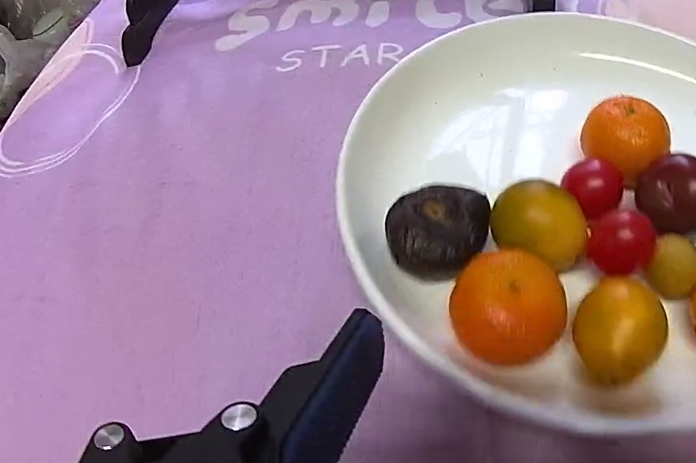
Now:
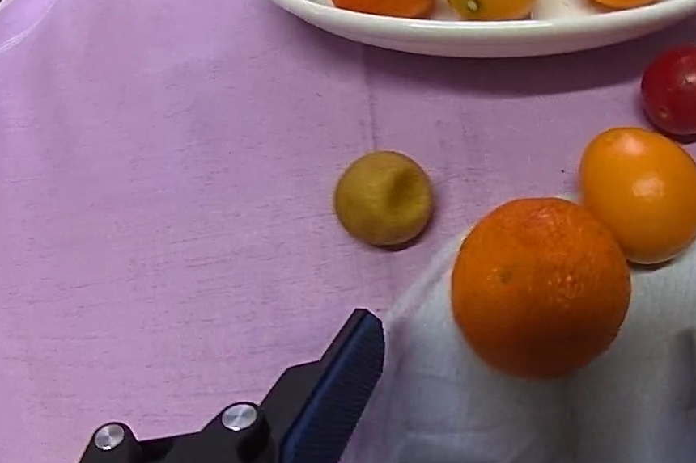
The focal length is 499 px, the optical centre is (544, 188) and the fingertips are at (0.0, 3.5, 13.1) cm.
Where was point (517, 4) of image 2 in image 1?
[641, 369]
